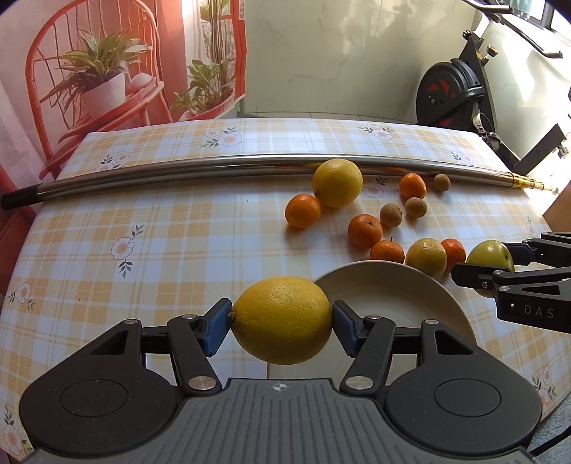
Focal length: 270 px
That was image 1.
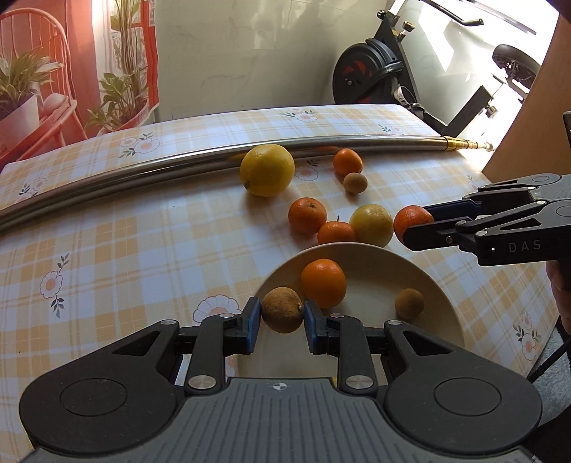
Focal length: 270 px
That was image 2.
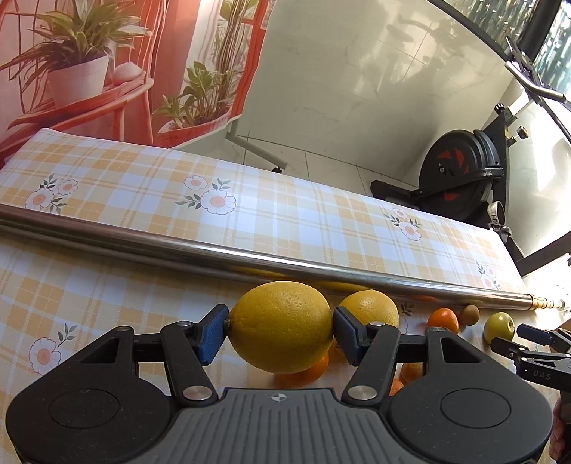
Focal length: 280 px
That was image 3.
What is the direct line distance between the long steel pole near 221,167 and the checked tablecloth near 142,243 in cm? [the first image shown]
13.5 cm.
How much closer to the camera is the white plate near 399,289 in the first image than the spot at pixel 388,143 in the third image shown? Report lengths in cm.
112.2 cm.
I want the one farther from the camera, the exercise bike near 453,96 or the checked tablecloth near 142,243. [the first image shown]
The exercise bike.
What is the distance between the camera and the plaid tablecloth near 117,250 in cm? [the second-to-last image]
22.7 cm.
